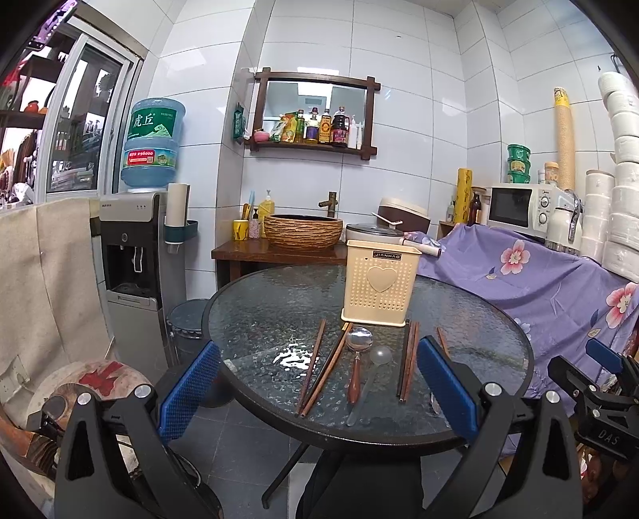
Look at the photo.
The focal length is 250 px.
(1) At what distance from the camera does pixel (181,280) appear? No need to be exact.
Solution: About 41 inches.
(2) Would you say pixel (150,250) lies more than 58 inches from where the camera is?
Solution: Nope.
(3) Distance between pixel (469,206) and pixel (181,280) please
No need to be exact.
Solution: About 63 inches.
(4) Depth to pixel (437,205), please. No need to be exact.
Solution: About 58 inches.
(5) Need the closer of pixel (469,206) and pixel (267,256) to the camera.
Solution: Pixel (267,256).
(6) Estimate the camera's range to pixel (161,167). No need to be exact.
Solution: About 31 inches.
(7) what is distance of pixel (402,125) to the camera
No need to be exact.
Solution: About 52 inches.
